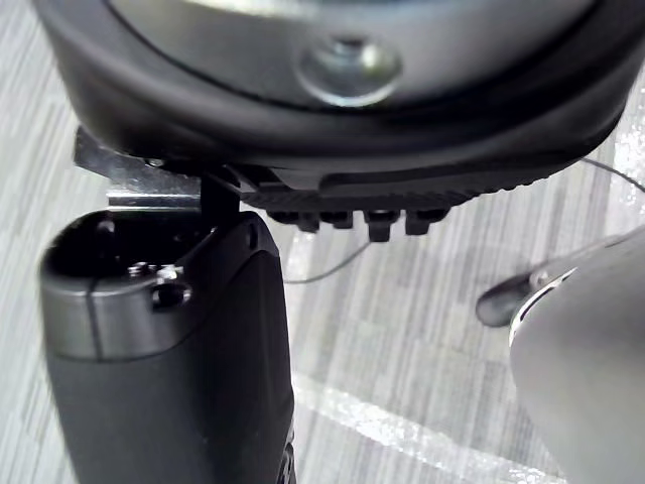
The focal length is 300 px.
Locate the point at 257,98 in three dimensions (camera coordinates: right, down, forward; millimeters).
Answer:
(-12, -24, 50)

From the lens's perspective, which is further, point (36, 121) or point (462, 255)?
point (36, 121)

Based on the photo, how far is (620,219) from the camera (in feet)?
1.779

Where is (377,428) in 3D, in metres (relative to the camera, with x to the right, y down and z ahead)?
(0.104, 0.383, 0.646)

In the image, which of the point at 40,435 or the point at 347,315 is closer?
the point at 347,315

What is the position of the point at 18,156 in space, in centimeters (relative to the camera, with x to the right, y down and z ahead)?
(-113.8, -33.3, 109.1)

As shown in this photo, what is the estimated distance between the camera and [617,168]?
0.592 metres

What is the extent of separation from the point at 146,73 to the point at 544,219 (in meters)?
0.699

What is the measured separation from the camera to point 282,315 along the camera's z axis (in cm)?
8.7

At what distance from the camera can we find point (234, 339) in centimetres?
6.1

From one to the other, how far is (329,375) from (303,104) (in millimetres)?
706

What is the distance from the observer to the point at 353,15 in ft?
0.136

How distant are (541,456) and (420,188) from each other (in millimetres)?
712

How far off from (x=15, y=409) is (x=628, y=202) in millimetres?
1951

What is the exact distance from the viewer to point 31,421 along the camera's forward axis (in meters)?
1.071

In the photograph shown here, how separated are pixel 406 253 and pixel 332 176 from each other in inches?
23.08

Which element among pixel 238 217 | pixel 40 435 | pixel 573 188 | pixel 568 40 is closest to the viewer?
pixel 568 40

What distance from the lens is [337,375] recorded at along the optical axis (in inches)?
26.65

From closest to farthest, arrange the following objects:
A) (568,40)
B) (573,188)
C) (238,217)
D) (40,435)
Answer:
(568,40) < (238,217) < (573,188) < (40,435)

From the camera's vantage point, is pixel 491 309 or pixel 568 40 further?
pixel 491 309

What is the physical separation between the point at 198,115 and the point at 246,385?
0.176 feet

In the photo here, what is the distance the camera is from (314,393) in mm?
695

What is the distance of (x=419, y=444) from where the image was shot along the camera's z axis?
0.616m
